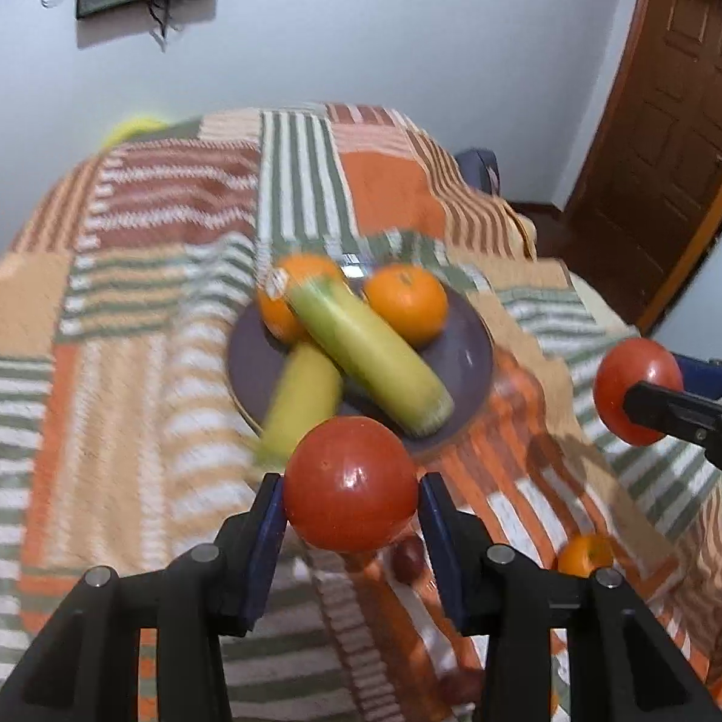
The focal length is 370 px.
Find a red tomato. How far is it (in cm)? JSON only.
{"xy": [348, 477], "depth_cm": 10.5}
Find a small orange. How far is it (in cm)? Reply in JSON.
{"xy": [409, 296], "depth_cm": 24.7}
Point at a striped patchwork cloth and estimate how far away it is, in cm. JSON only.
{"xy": [86, 433], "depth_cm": 21.0}
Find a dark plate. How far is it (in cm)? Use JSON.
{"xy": [460, 356], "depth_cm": 26.4}
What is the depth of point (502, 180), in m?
1.57
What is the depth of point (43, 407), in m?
0.21
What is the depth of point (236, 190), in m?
0.36
